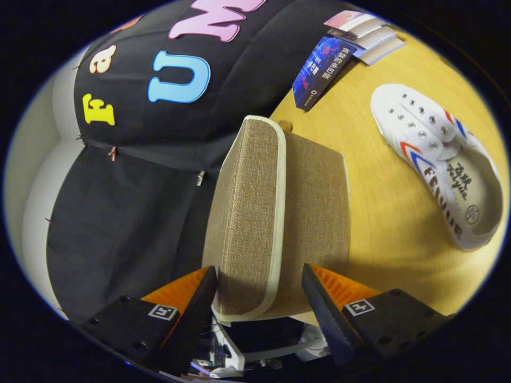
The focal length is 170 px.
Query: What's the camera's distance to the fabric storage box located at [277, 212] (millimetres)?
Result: 170 mm.
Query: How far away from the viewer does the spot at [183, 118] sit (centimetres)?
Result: 81.8 cm.
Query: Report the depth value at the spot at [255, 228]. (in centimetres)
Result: 15.7 cm.
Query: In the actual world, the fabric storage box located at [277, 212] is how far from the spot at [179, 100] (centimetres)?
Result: 86.5 cm.
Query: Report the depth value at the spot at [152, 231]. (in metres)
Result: 0.862 m.
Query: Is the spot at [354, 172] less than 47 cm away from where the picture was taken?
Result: Yes.
